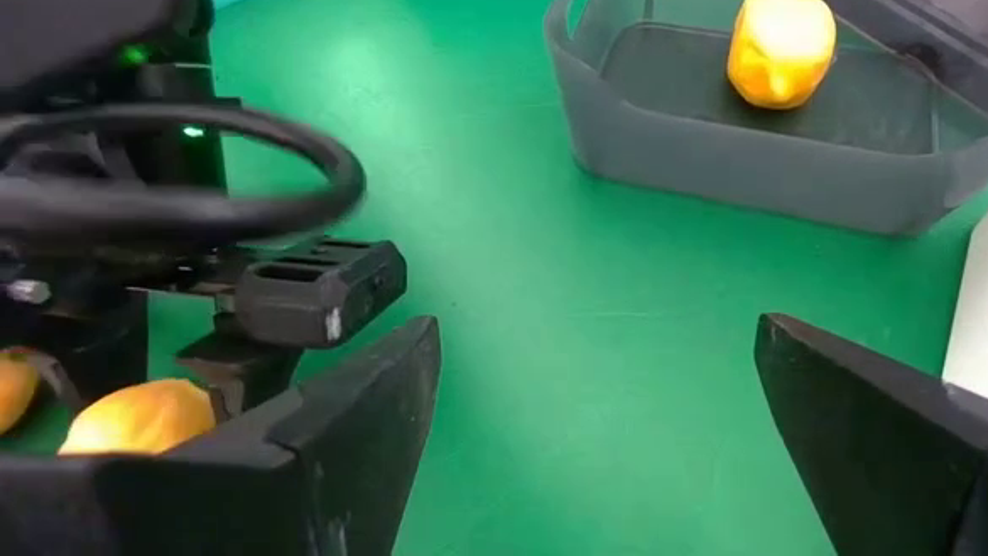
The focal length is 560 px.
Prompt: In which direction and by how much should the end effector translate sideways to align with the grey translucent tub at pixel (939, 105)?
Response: 20.6 cm right.

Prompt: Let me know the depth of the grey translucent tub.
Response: 29.9 cm.

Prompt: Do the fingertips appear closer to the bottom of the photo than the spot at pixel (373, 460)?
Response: No.

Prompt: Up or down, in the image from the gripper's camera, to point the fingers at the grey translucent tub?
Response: Up.

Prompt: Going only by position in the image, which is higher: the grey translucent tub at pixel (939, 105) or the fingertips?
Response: The grey translucent tub at pixel (939, 105).

